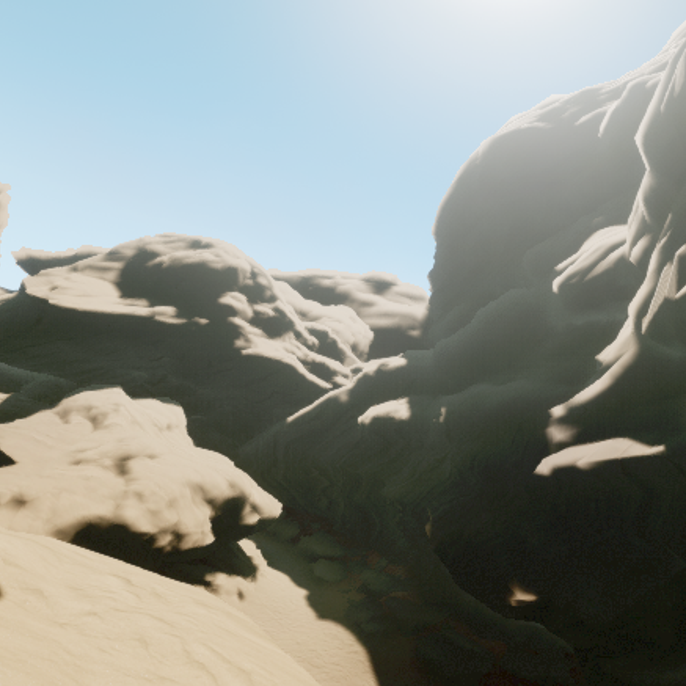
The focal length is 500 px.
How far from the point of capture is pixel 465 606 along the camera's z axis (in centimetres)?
2833

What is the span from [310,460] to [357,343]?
30.7 m

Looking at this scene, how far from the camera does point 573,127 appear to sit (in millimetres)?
59983

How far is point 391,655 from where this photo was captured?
25583 mm

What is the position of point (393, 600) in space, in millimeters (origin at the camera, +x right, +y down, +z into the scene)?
(3134, 16123, 29995)

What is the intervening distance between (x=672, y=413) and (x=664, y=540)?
15.9ft

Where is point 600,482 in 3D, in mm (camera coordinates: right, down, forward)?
(10869, 5972, 20936)

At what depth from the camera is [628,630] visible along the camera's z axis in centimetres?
1709

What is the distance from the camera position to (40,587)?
6344 mm

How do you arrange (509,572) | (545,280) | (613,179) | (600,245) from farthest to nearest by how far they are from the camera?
(613,179) → (545,280) → (600,245) → (509,572)

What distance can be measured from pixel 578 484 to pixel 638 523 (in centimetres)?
333

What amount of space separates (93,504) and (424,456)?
21.8 m

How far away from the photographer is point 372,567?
35.4 metres

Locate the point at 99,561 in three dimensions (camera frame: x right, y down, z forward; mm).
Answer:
(-4098, 3690, 8074)

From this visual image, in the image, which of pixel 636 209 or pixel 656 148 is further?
pixel 636 209

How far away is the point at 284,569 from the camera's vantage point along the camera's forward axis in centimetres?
3558

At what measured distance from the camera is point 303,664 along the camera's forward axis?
2282 centimetres

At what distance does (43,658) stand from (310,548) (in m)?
38.1

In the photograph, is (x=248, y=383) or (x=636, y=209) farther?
(x=248, y=383)

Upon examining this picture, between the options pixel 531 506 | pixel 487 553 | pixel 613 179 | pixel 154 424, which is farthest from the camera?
pixel 613 179

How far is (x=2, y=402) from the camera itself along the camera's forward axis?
53.3 metres

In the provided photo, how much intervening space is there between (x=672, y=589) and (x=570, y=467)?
5960 mm

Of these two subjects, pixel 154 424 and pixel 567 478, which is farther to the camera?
pixel 154 424
